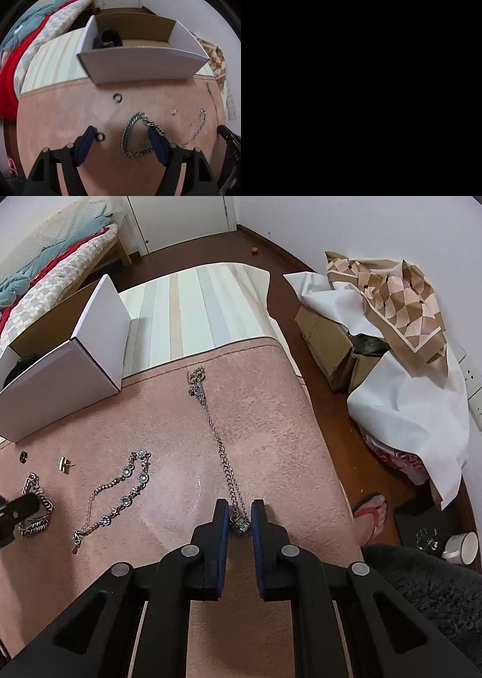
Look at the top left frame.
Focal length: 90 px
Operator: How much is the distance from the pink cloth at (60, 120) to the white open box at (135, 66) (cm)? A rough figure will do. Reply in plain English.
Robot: A string stretched from the pink cloth at (60, 120) to the white open box at (135, 66) would measure 14 cm.
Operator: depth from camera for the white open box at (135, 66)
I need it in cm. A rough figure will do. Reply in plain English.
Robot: Looking through the camera, the white open box at (135, 66) is about 11 cm away.
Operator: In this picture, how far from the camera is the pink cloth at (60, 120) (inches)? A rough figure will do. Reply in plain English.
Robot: In this image, the depth of the pink cloth at (60, 120) is roughly 5 in.
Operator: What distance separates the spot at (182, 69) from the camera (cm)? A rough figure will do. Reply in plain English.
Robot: Seen from the camera, the spot at (182, 69) lies at a depth of 11 cm.
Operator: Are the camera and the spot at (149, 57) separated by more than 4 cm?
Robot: Yes.
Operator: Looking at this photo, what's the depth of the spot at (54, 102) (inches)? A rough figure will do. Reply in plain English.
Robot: The z-distance from the camera to the spot at (54, 102) is 5 in.
